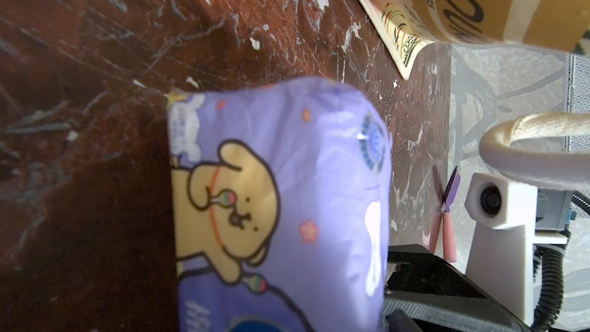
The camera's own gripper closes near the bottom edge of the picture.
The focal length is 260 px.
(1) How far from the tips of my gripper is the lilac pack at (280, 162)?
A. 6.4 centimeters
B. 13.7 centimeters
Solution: A
